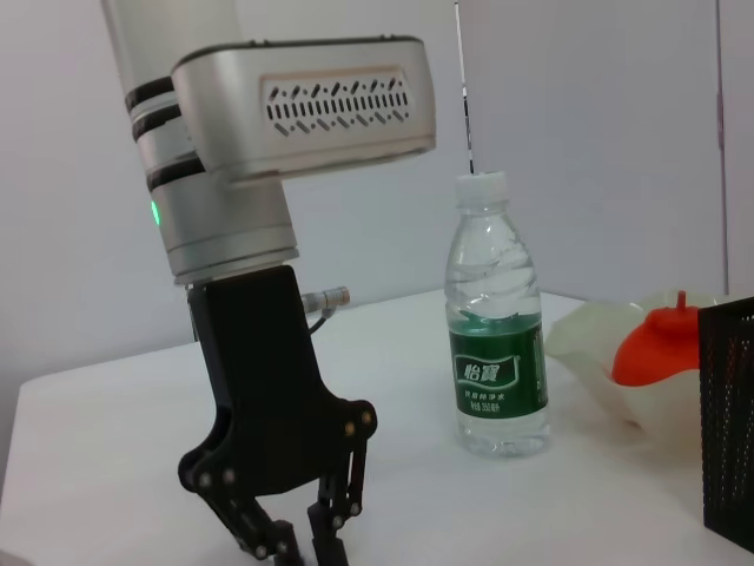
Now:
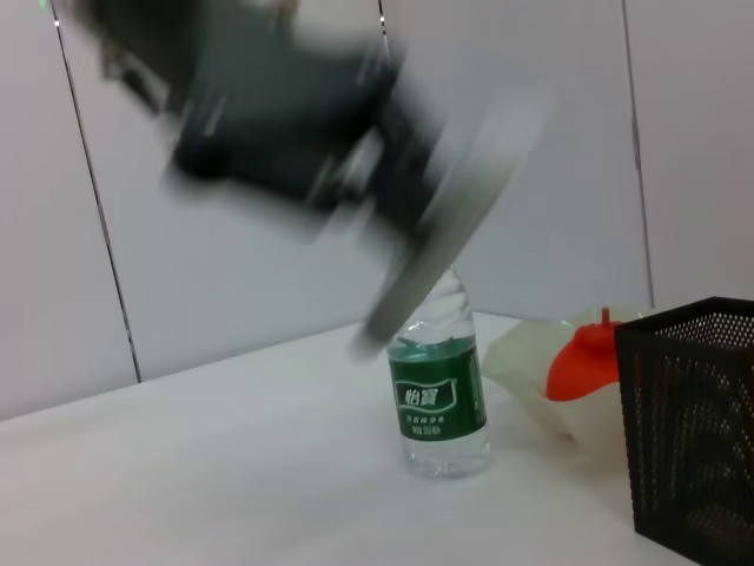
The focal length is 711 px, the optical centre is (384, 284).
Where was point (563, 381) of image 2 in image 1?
[632, 365]
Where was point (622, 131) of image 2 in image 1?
[709, 105]
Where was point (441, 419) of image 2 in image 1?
[501, 396]
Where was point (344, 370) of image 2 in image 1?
[400, 342]
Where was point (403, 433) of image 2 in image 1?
[460, 408]
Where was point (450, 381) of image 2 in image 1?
[513, 358]
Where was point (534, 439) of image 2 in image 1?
[596, 423]
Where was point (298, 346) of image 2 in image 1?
[355, 315]
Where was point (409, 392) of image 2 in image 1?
[469, 366]
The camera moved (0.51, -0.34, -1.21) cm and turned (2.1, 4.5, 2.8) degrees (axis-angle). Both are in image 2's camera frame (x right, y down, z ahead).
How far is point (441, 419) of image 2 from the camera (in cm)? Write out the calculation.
Same point in image 1: (501, 396)
Lens distortion: small
With the camera's turn undone = (501, 396) rotated by (-2.1, -4.5, -2.8) degrees = (451, 417)
Shift in x = 451 - 441 = 10 px
Pixels from centre = 451 - 384 = 67 px
Depth = (focal length · move right - pixels from centre · move ahead) / shift = (711 · 0.51 - 67 · (-1.21)) / 10 = (362.61 - (-81.07)) / 10 = 443.68 / 10 = 44.4 cm
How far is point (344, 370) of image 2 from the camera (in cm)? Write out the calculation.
Same point in image 1: (400, 342)
Lens distortion: small
With the camera's turn undone = (400, 342) rotated by (-2.1, -4.5, -2.8) degrees = (348, 369)
Shift in x = 348 - 344 = 4 px, too small to triangulate
Estimated depth ≈ 76.6 cm
